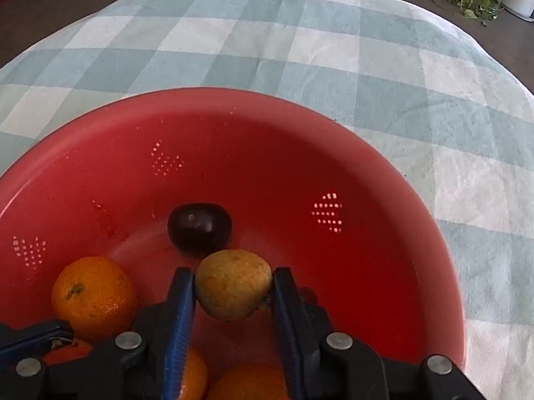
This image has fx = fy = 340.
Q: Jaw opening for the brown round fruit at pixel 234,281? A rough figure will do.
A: 3 centimetres.
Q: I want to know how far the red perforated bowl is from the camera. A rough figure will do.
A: 14 centimetres.
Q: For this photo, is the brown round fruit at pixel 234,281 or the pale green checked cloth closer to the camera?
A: The brown round fruit.
